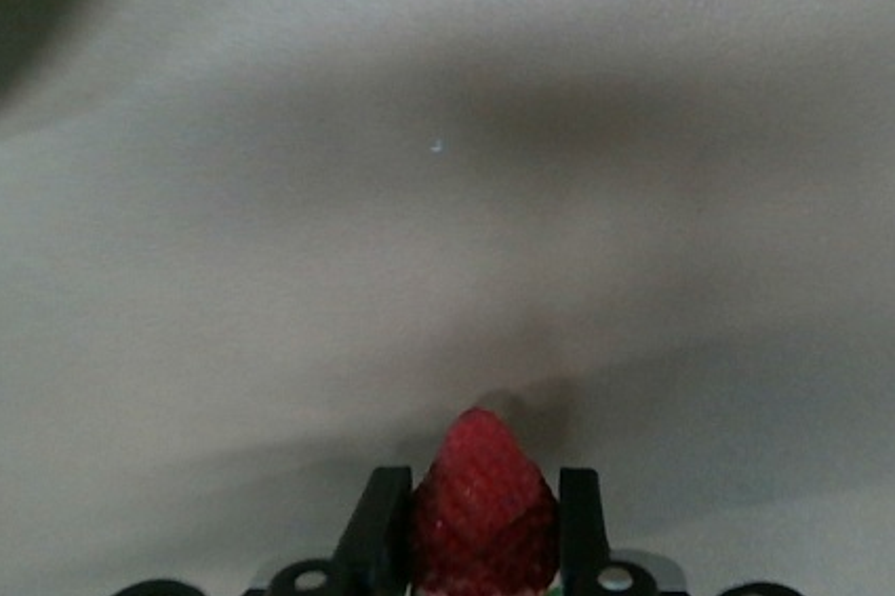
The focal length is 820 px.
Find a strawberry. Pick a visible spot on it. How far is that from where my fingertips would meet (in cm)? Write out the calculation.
Where the fingertips would meet: pixel (481, 517), depth ≈ 16.4 cm
Strawberry: pixel (487, 510), depth ≈ 13.9 cm
Forward = object depth - fingertip depth = 13.9 - 16.4 = -2.5 cm
Right of the fingertips ≈ 0.3 cm
Down from the fingertips ≈ -1.1 cm
Straight-line distance = sqrt(forward^2 + right^2 + down^2) = sqrt((-2.5)^2 + 0.3^2 + (-1.1)^2) = 2.7 cm
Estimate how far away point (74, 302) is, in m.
0.15
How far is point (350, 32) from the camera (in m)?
0.14
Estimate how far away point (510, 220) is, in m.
0.15
